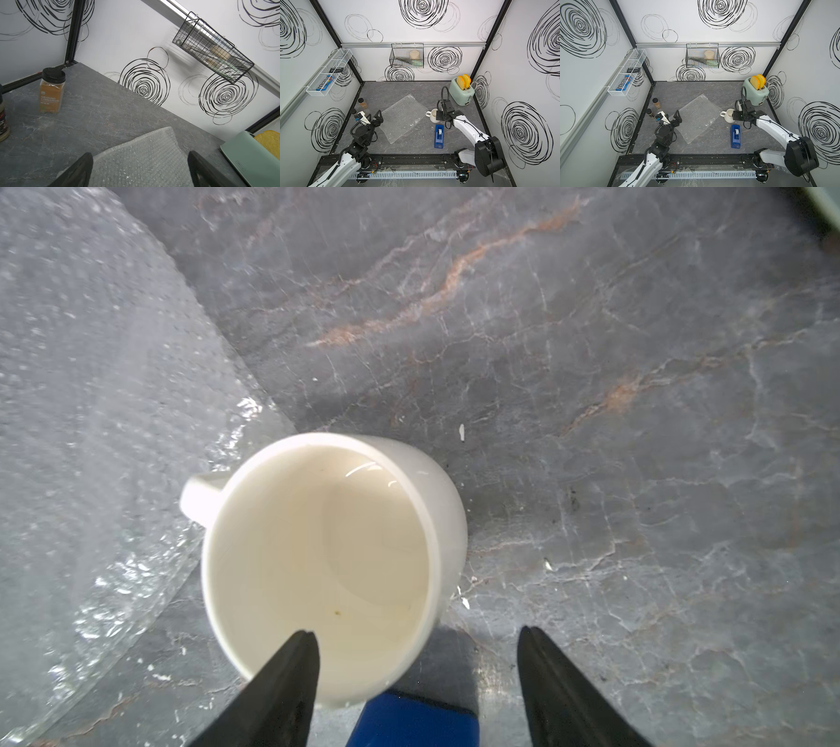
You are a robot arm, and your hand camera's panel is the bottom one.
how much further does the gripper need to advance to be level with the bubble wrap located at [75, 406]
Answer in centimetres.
About 15.8 cm.
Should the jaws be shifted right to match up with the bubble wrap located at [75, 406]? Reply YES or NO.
NO.
